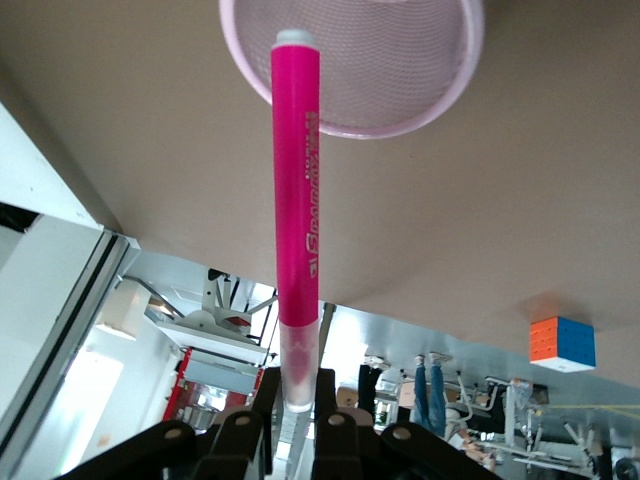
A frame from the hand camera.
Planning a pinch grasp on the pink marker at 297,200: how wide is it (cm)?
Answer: Just about 1.4 cm.
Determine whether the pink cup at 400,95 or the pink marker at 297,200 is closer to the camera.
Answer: The pink marker.
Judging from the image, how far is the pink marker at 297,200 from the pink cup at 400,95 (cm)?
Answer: Straight line: 9.3 cm.
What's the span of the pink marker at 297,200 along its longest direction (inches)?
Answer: It's about 5.1 in long.
